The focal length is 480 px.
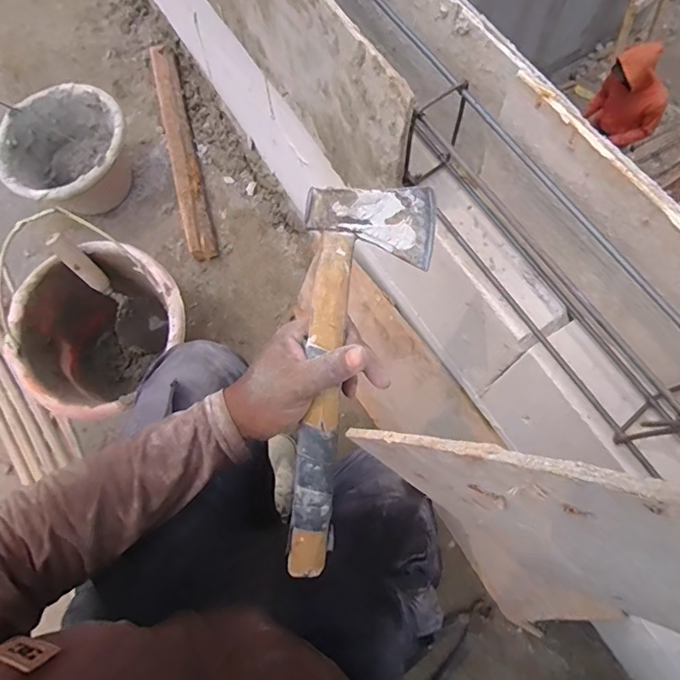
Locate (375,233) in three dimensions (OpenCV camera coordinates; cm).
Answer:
(2.7, -8.1, 36.6)

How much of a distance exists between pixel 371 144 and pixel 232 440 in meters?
0.338

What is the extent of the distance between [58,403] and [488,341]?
25.06 inches

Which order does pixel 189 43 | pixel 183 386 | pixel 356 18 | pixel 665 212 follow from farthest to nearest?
pixel 189 43 > pixel 356 18 > pixel 183 386 > pixel 665 212

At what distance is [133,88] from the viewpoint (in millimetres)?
1188

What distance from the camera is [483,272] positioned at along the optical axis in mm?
520

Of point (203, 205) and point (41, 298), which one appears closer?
point (41, 298)

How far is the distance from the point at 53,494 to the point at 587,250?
0.500m

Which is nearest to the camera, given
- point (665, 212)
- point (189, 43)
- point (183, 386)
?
point (665, 212)

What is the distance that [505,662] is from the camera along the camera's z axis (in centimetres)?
76.0

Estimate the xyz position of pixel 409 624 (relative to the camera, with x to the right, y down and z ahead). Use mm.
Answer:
(81, 331, 559)

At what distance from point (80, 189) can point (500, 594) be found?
1.042 metres

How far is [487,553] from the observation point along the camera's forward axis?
774 mm

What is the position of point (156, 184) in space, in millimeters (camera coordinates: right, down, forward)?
(-415, -350, 1085)

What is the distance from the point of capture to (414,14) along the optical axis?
0.503 metres

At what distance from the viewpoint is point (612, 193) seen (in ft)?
1.263

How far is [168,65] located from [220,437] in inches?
44.55

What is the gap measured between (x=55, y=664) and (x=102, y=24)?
1.522 m

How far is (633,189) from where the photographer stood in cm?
36.7

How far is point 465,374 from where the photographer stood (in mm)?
677

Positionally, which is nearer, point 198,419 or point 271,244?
point 198,419

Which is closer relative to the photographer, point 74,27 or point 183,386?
point 183,386

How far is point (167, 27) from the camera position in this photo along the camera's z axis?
3.972 feet
